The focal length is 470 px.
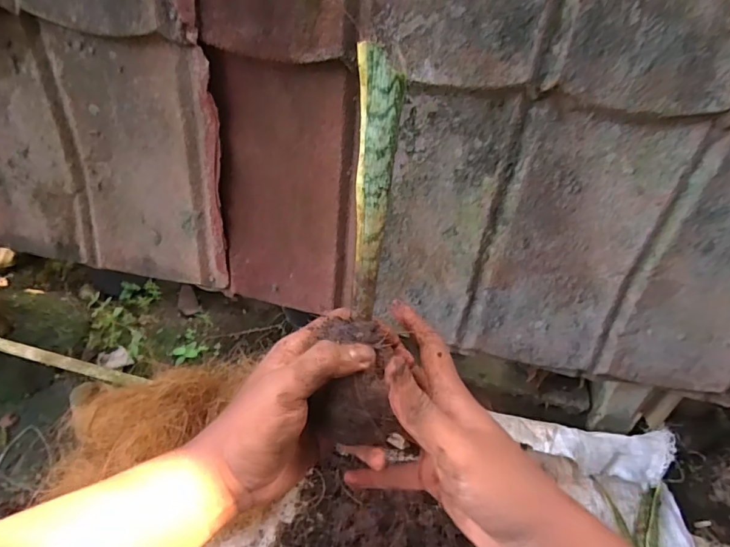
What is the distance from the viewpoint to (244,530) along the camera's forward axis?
28.78 inches

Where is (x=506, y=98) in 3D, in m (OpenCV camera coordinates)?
(0.158, -0.194, 0.521)

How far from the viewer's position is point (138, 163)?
0.68 meters

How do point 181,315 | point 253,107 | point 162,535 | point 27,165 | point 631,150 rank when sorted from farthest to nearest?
point 181,315 > point 27,165 > point 253,107 > point 631,150 > point 162,535

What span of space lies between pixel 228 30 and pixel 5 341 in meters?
0.69

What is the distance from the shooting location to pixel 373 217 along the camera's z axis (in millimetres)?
297

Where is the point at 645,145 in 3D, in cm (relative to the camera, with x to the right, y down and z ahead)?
(31.5, -14.4, 52.6)

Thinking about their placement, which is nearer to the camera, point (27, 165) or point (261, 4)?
point (261, 4)

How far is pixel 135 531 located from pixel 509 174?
19.81 inches

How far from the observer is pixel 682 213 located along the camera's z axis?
558mm

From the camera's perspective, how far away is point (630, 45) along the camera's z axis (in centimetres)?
45.9

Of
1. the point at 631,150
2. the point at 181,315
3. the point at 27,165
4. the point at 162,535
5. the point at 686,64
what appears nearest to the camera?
the point at 162,535

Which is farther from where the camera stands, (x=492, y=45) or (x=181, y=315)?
(x=181, y=315)

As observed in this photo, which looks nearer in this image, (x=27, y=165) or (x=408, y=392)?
(x=408, y=392)

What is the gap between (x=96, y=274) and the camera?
3.414 ft

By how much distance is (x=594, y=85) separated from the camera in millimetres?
480

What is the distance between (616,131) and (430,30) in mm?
236

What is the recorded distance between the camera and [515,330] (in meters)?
0.69

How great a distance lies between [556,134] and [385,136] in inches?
13.30

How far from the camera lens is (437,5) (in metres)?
0.47

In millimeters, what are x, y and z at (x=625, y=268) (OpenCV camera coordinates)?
(342, -7, 615)

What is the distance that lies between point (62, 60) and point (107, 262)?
307 millimetres

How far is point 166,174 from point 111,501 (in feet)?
1.73
